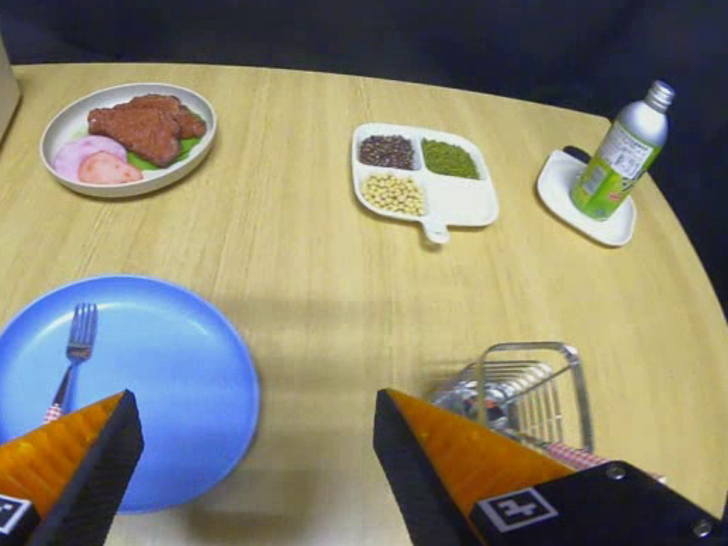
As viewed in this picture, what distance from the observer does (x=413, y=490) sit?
109mm

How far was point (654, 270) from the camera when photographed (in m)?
0.473

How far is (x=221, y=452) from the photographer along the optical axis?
0.887 feet

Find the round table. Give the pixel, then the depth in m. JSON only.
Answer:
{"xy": [278, 258], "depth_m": 0.391}

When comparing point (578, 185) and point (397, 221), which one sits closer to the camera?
point (397, 221)

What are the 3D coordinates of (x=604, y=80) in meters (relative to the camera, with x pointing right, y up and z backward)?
(0.467, 0.371, -0.696)

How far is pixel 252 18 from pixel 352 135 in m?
0.306

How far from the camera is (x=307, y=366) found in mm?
335

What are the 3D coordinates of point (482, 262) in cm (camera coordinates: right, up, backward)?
(11.4, 0.9, -43.3)

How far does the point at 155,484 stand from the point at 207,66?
2.032 ft

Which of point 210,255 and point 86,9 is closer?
point 210,255

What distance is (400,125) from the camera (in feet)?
1.830

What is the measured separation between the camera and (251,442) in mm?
289

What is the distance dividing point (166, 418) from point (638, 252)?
1.719ft

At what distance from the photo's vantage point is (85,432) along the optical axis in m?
0.104

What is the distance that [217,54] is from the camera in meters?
0.643

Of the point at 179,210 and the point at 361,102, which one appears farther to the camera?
the point at 361,102

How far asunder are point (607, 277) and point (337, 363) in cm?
31.1
